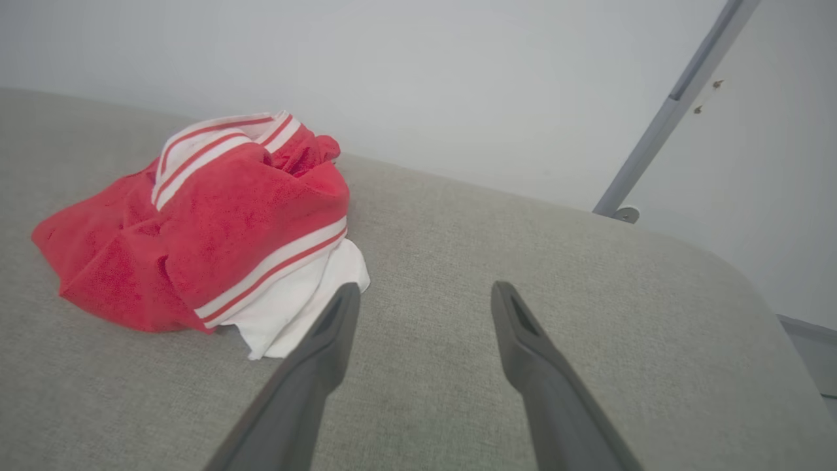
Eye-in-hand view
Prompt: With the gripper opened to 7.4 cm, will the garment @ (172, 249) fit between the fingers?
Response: no

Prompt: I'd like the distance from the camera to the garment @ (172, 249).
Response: about 17.6 cm

